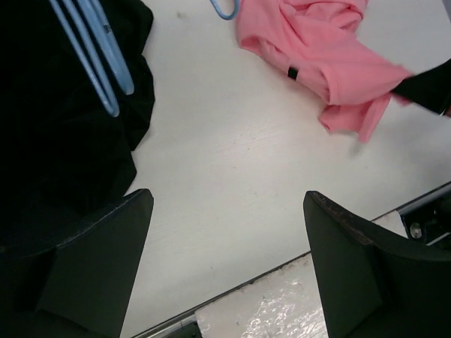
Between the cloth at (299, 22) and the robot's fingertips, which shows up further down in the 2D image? In the 2D image, the robot's fingertips appear further down.
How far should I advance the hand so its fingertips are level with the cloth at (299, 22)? Still 41.3 centimeters.
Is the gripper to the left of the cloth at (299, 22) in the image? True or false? true
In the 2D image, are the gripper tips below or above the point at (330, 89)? The gripper tips appear below the point at (330, 89) in the 2D image.
